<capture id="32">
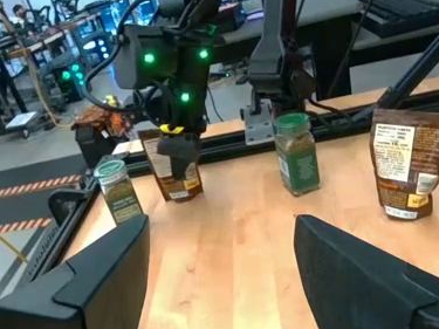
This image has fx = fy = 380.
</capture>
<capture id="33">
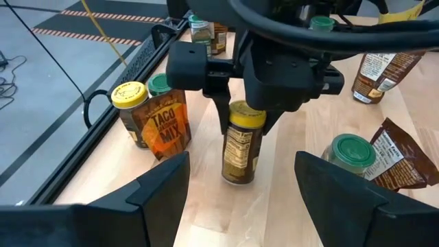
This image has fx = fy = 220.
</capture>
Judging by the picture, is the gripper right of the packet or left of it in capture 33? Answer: Left.
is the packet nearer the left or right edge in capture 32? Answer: Right.
